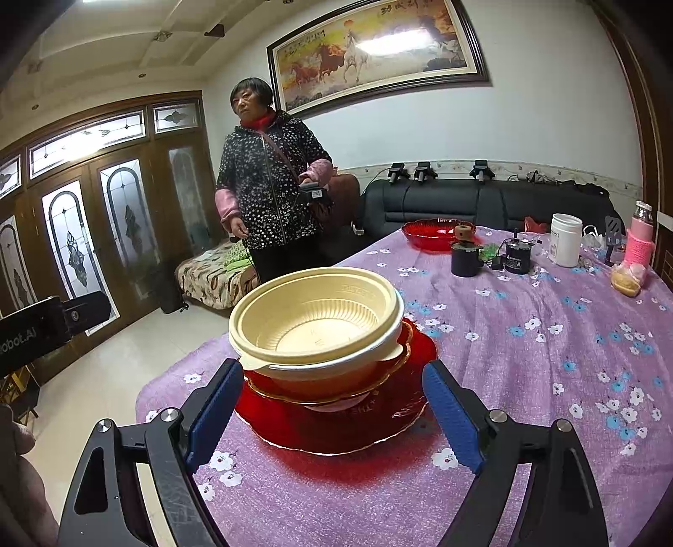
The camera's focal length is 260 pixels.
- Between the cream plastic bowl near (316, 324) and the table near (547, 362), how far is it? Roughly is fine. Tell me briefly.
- About 0.28 m.
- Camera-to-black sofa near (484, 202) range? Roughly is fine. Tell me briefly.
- 1.26 m from the camera.
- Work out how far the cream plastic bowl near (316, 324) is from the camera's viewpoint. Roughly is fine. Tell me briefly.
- Depth: 0.27 m.
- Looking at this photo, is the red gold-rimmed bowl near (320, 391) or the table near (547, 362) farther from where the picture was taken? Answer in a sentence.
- The table, it's more distant.
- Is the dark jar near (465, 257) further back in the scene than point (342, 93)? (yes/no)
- no
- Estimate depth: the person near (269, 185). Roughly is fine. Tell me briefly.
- Maybe 1.00 m.
